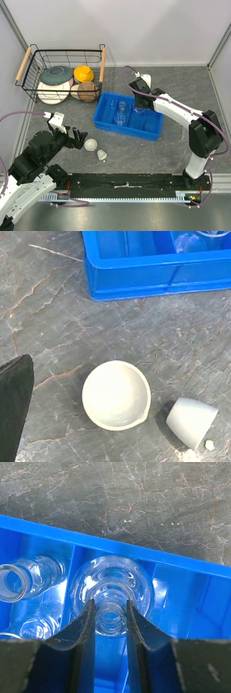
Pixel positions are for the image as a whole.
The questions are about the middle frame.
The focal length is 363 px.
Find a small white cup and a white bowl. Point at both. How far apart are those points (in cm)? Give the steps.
Small white cup: at (191, 422), depth ≈ 33.0 cm
White bowl: at (115, 394), depth ≈ 35.0 cm
Difference in the image plane ≈ 7.4 cm
Depth difference = 35.0 − 33.0 = 2.0 cm
Distance = √(difference in the image plane² + depth difference²) = √(7.4² + 2.0²) = 7.7 cm
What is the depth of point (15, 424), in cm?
12.8
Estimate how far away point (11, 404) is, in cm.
12.5
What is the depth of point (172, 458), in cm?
35.2
